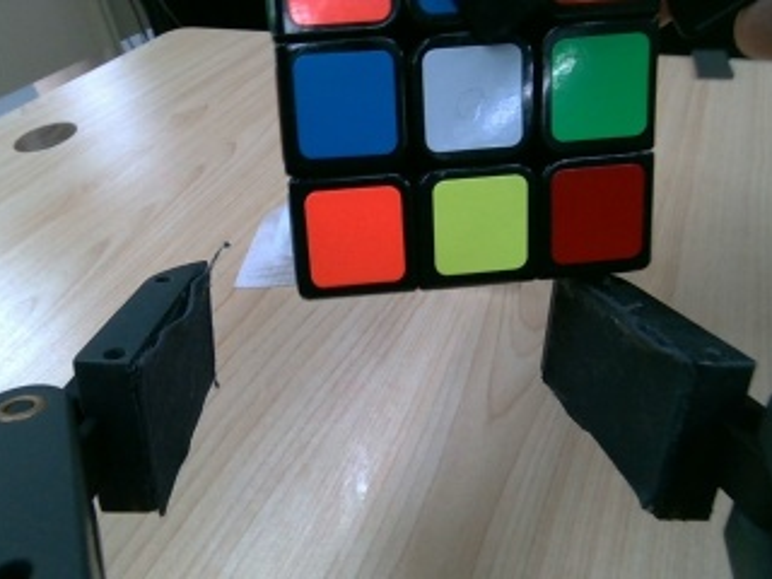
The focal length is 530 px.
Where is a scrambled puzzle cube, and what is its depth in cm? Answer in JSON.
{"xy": [469, 143], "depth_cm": 7.8}
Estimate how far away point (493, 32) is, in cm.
7.4
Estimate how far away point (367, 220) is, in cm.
8.0
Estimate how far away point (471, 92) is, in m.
0.077
